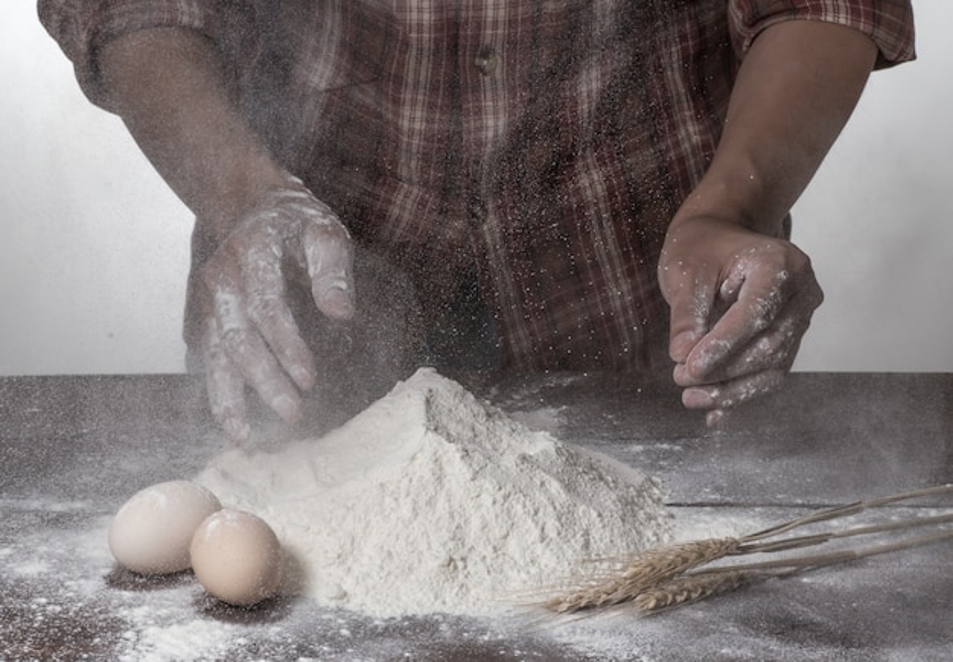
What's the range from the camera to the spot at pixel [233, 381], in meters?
About 1.113 meters from the camera.
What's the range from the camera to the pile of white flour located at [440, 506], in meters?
About 1.008 meters from the camera.
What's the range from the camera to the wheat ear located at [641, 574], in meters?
About 0.942 meters from the camera.
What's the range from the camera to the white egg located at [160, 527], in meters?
About 0.994 meters from the camera.
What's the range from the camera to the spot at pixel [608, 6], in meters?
About 1.349 meters from the camera.
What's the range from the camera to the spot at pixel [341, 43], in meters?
About 1.339 meters from the camera.
